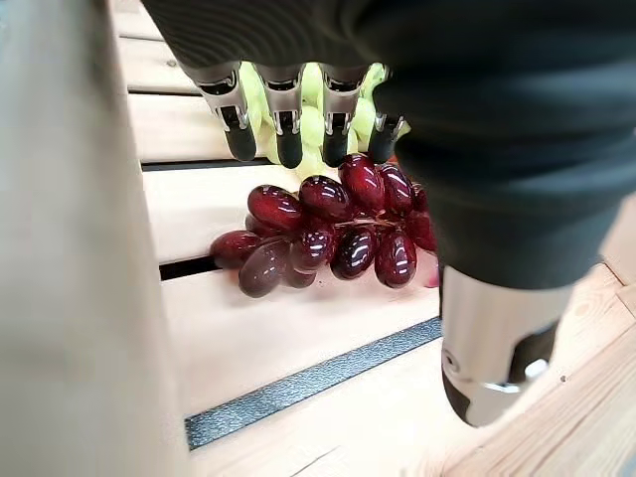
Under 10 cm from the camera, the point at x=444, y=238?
Yep.
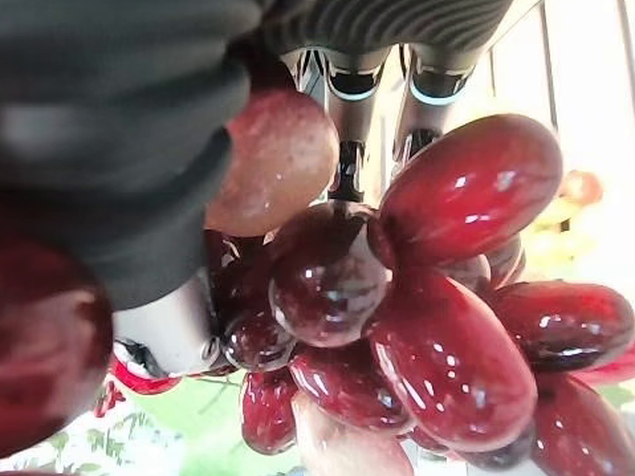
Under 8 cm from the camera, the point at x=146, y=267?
Yep.
